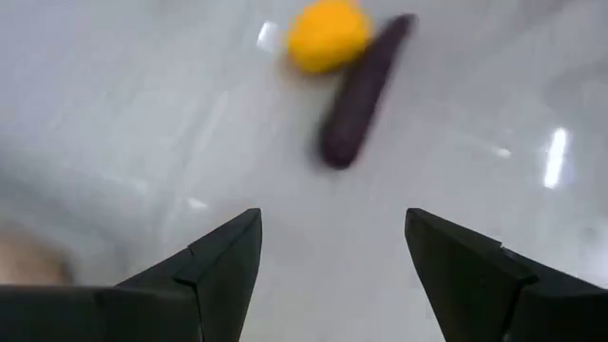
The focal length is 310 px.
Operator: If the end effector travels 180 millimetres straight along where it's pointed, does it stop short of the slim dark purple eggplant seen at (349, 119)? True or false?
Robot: False.
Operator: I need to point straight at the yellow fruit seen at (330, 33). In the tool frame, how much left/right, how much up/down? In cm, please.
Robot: right 0.6 / up 7.4
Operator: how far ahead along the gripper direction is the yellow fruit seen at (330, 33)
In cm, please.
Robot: 14.1
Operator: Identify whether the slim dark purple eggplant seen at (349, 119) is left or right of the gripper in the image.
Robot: right
